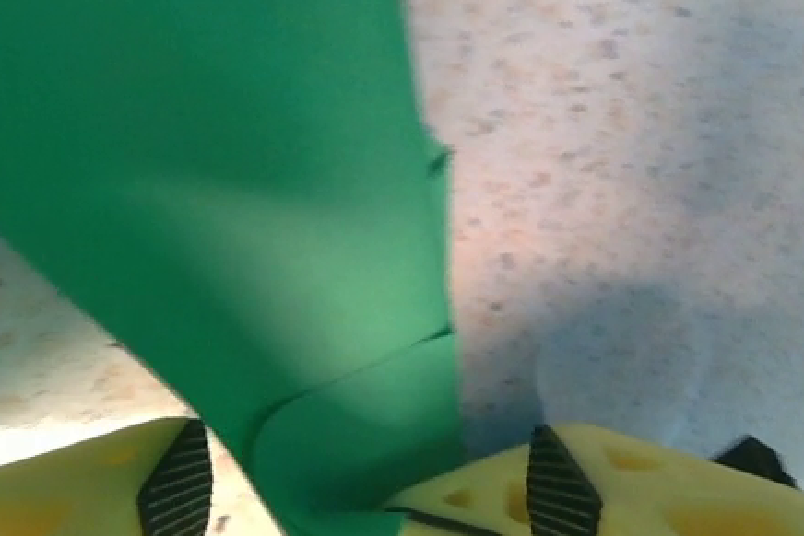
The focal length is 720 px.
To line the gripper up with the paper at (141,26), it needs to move 3.2 cm to the left.
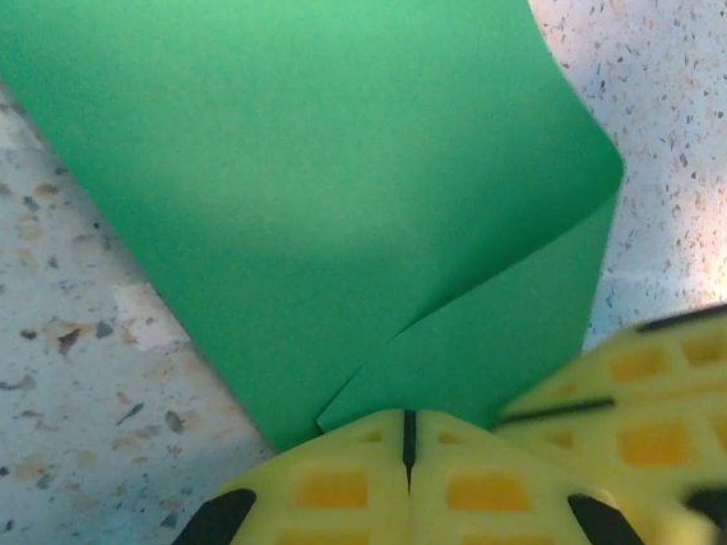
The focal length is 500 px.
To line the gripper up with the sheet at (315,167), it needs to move 1.6 cm to the left.
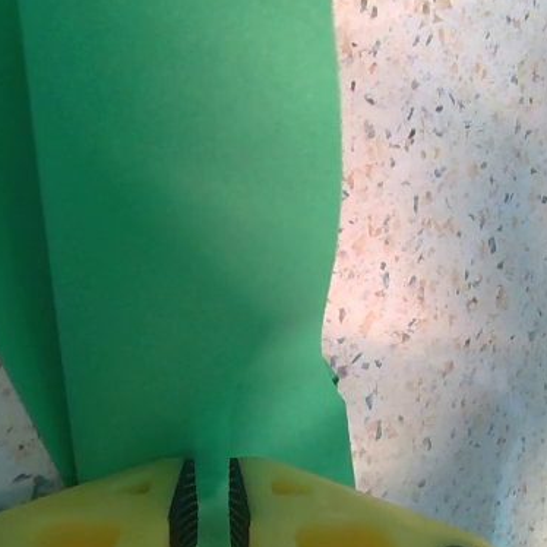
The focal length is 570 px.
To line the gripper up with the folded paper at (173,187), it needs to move 0.6 cm to the left.
